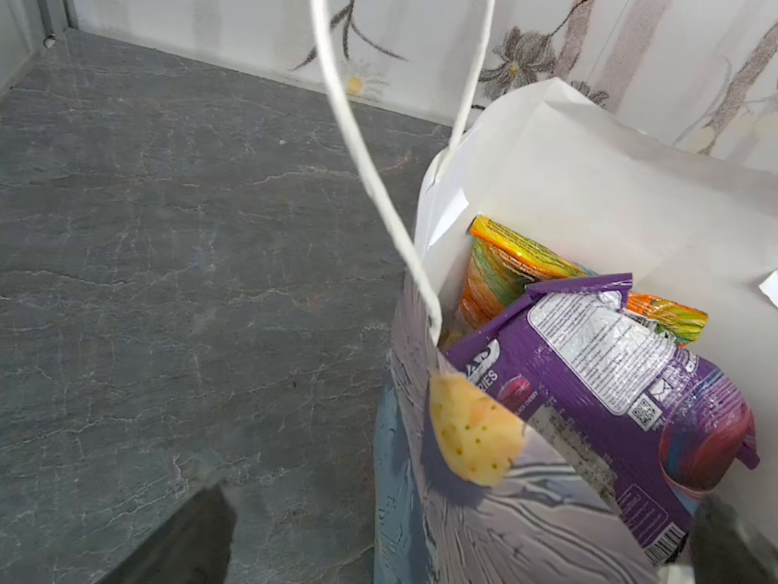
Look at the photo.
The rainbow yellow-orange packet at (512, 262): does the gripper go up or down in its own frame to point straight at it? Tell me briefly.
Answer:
It's down.
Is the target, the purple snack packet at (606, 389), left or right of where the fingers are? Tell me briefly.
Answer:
Confirmed: right.
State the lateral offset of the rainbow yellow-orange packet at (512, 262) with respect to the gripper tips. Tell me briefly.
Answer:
Should be 31 mm right.
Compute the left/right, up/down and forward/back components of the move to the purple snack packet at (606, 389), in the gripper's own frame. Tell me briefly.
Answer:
It's 71 mm right, 85 mm down and 120 mm forward.
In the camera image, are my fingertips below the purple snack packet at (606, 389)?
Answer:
Yes.
